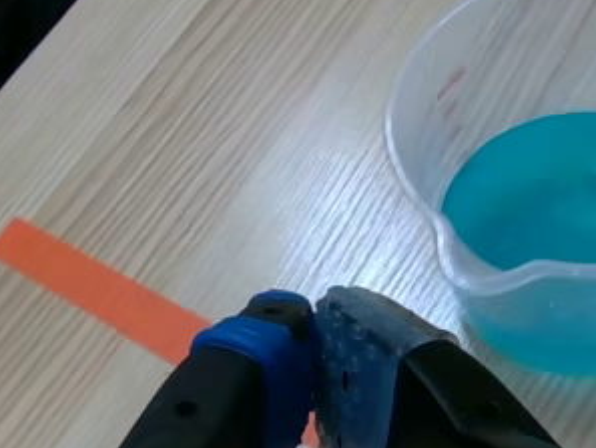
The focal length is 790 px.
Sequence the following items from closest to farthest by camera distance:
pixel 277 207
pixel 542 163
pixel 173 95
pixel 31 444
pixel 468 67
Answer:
1. pixel 468 67
2. pixel 542 163
3. pixel 31 444
4. pixel 277 207
5. pixel 173 95

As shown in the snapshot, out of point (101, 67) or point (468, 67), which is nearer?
point (468, 67)

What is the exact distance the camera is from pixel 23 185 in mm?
345

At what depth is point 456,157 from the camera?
0.245 m

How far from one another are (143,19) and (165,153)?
87mm

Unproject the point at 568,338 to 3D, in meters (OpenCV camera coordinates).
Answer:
(0.070, 0.030, 0.207)

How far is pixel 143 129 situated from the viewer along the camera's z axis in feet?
1.128

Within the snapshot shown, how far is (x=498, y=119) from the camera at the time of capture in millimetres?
249

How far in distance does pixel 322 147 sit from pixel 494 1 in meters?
0.111

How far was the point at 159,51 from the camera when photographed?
0.368 m

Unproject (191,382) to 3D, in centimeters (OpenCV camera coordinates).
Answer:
(-1.3, 2.0, 9.6)

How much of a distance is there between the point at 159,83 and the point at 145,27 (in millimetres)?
40

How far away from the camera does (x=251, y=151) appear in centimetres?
32.1

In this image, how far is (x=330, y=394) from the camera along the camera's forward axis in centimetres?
12.3

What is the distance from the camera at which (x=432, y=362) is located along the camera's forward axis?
0.327 ft

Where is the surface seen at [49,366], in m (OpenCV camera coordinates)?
(-0.094, 0.054, 0.289)

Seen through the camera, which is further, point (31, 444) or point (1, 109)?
point (1, 109)

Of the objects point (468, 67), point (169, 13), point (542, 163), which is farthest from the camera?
point (169, 13)

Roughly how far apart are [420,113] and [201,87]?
153 mm

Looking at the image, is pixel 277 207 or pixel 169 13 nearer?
pixel 277 207

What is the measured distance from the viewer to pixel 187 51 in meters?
0.363

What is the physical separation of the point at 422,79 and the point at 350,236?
0.085 meters

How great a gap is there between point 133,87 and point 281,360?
27.2cm
